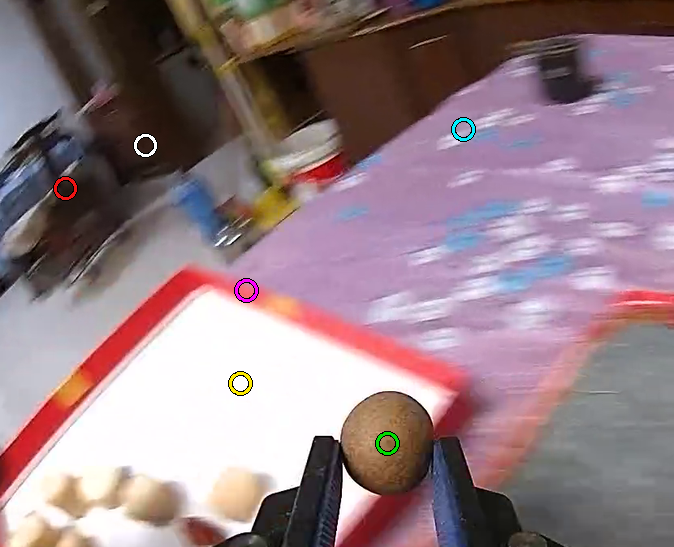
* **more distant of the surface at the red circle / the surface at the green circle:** The surface at the red circle.
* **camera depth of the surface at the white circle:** 3818 mm.
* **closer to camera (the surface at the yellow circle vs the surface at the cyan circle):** The surface at the yellow circle.
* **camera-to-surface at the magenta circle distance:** 331 mm.
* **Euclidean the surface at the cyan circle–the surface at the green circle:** 434 mm.
